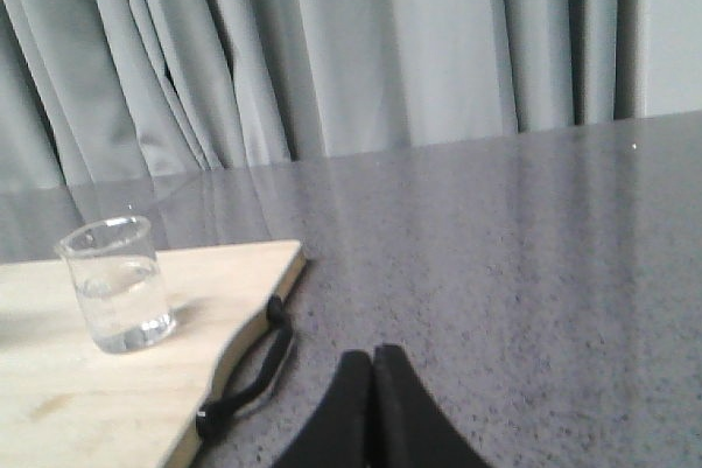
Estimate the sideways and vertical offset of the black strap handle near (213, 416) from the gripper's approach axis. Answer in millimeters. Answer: 72 left, 95 down
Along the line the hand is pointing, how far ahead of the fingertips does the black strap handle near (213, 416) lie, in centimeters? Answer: 11.3
